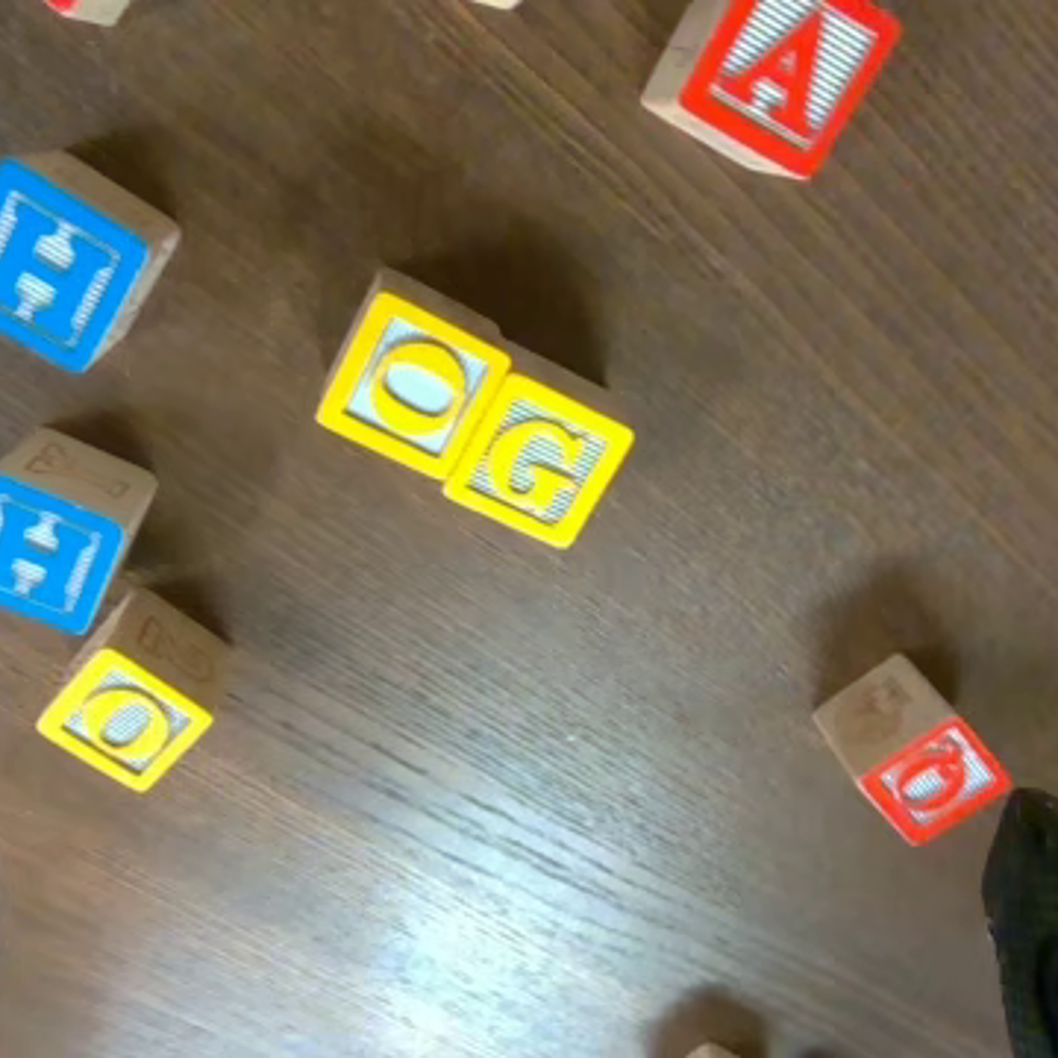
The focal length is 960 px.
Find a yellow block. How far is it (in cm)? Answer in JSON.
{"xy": [548, 451], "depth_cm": 20.0}
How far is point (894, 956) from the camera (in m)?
0.306
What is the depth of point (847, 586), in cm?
25.1
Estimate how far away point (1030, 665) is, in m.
0.264
